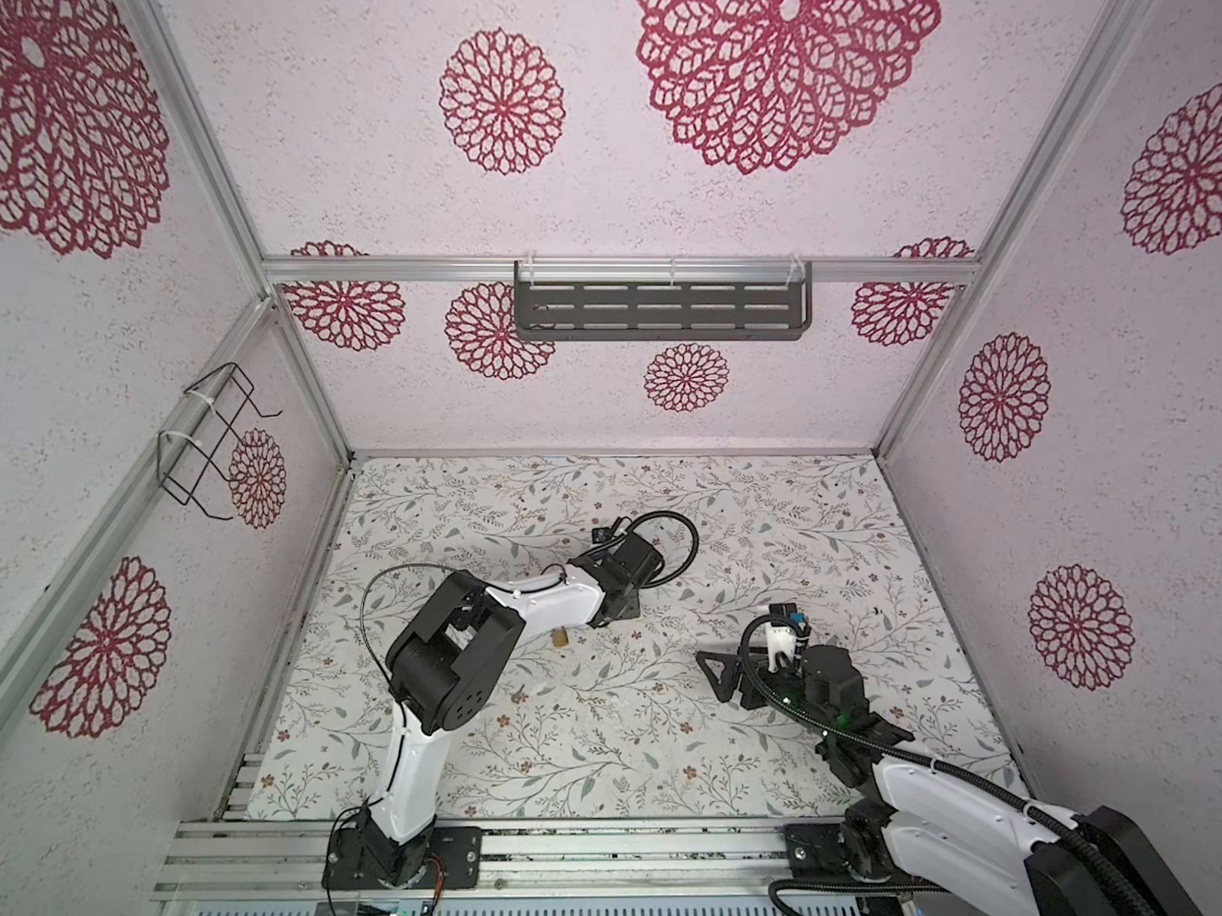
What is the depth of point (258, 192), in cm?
86.8
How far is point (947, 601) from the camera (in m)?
1.058
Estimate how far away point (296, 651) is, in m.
0.964
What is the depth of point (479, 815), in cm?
79.0
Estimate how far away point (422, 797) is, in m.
0.629
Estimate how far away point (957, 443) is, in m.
1.042
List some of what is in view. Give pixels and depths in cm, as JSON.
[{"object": "aluminium base rail", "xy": [679, 859], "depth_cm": 76.7}, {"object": "right black corrugated cable", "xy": [1007, 796], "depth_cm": 50.5}]
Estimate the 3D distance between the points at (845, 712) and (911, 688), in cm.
32.3
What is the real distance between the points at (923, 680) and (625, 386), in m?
0.743
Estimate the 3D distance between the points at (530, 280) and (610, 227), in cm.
15.4
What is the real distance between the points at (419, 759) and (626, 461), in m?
0.786
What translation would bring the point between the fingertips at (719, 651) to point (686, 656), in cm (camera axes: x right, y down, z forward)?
-3.6, 2.8, 7.9
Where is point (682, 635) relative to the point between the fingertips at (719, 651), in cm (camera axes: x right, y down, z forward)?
-4.0, -0.3, 10.0
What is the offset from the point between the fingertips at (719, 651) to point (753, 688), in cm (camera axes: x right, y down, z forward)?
2.2, 2.3, -10.4
